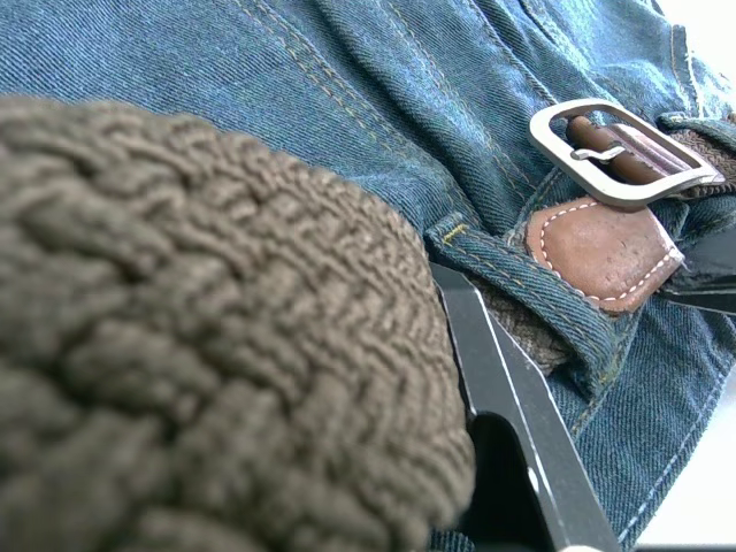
[request] Work out how far the braided belt at (208, 323) is from the camera's viewpoint. [m] Reply in plain English.
[reply] About 0.048 m from the camera.
[request] Work out how far pixel (705, 194) is from the camera's viewpoint. [m] Reply in plain English.
[reply] About 0.128 m from the camera.
[request] Work out how far pixel (729, 143) is from the camera's viewpoint. [m] Reply in plain English.
[reply] About 0.141 m from the camera.
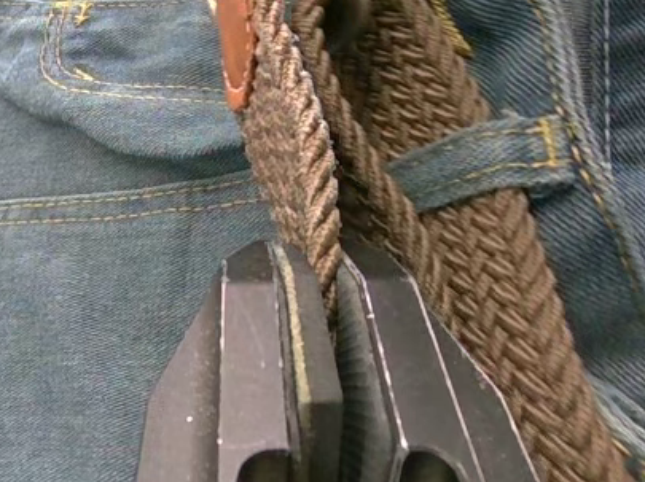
[request] Work out how far the belt at (424, 145) is from the camera's viewpoint. [m] Reply in plain English.
[reply] About 0.109 m from the camera.
[request] Work out how far pixel (561, 431) is from the camera's viewpoint. [m] Reply in plain English.
[reply] About 0.091 m from the camera.
[request] Work out how far pixel (527, 481) is from the camera's viewpoint. [m] Reply in plain English.
[reply] About 0.060 m from the camera.
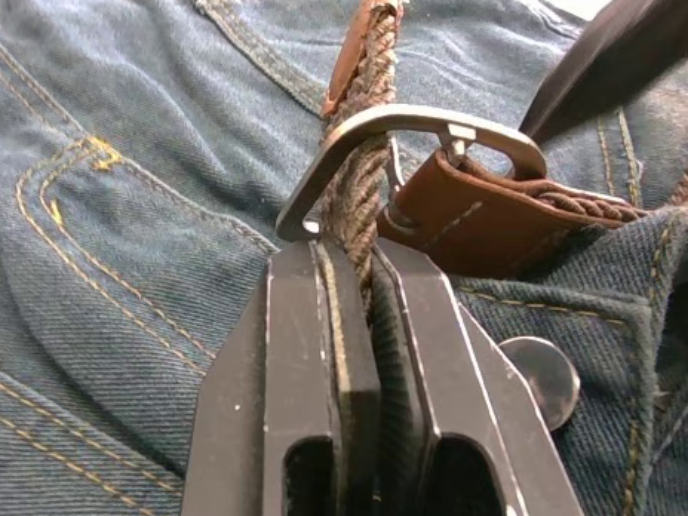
[request] Work out how far pixel (143, 218) is from the camera's viewpoint. [m] Reply in plain English.
[reply] About 0.167 m from the camera.
[request] Work out how far pixel (675, 40) is from the camera's viewpoint. [m] Reply in plain English.
[reply] About 0.121 m from the camera.
[request] Work out how far pixel (447, 318) is from the camera's viewpoint. [m] Reply in plain English.
[reply] About 0.069 m from the camera.
